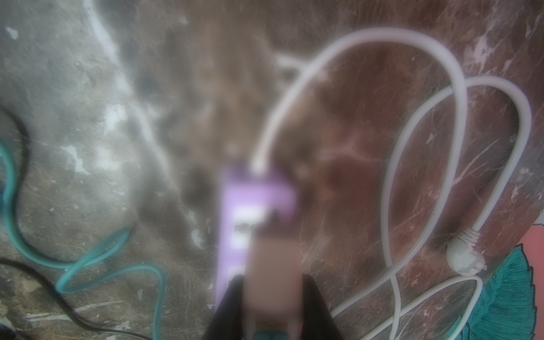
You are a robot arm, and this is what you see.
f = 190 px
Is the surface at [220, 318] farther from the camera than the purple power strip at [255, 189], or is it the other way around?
purple power strip at [255, 189]

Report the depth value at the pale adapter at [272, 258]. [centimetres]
8.6

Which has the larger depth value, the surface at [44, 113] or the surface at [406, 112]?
surface at [406, 112]

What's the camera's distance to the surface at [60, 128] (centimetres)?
11.0

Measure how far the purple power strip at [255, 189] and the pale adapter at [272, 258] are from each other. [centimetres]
4.3

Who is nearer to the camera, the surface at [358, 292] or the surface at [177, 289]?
surface at [177, 289]

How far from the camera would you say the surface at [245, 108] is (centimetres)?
12.7

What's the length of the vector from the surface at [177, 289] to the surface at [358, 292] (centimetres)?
21.0

